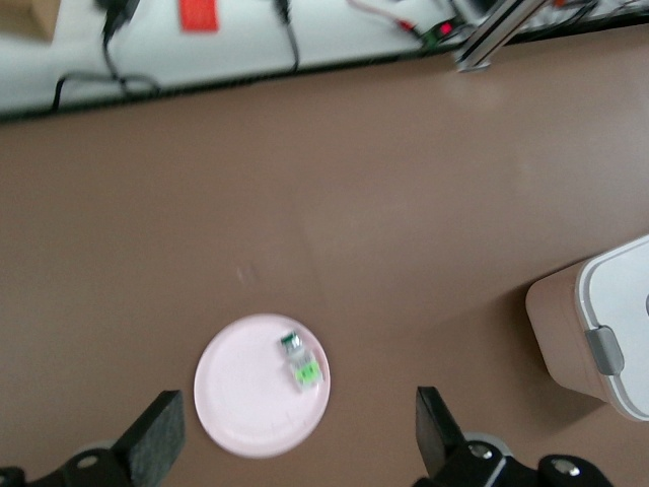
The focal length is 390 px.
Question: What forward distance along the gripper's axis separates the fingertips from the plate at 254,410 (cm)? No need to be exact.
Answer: 36 centimeters.

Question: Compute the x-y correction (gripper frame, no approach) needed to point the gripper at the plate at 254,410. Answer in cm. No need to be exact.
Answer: It's 9 centimeters to the left and 20 centimeters down in the gripper's frame.

